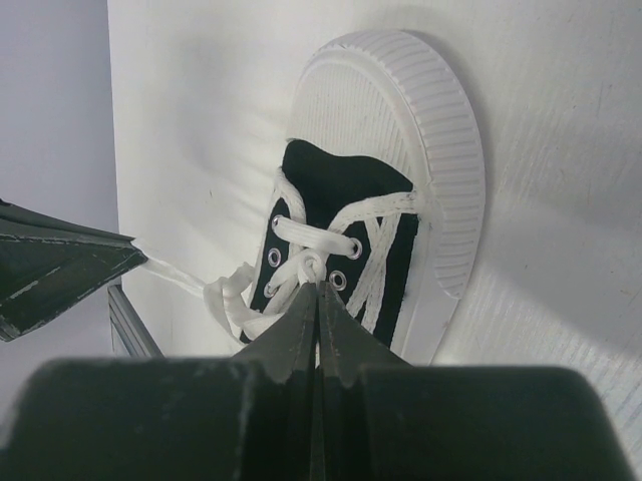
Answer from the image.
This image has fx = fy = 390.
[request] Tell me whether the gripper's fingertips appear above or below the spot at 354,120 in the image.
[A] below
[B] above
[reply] [A] below
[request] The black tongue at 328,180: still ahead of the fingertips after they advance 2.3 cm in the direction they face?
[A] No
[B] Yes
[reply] [B] Yes
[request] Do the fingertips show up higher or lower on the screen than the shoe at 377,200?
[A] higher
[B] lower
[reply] [B] lower
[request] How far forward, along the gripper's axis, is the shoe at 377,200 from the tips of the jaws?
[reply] 0.9 in
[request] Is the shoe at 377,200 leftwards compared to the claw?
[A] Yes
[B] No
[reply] [B] No
